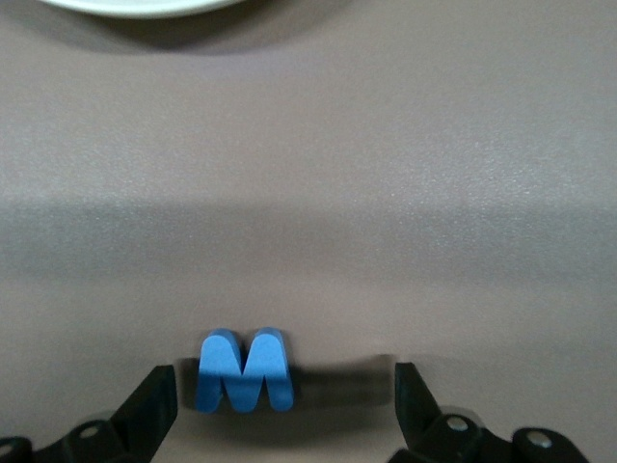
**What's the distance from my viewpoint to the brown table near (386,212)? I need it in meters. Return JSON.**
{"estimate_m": 0.151}

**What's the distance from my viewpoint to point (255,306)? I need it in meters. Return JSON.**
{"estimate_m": 0.153}

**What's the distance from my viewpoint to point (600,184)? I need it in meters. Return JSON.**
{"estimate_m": 0.151}

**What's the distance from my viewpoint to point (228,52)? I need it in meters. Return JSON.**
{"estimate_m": 0.148}

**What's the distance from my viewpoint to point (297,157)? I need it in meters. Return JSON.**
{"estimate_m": 0.150}

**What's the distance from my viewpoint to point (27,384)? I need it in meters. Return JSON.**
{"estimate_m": 0.155}

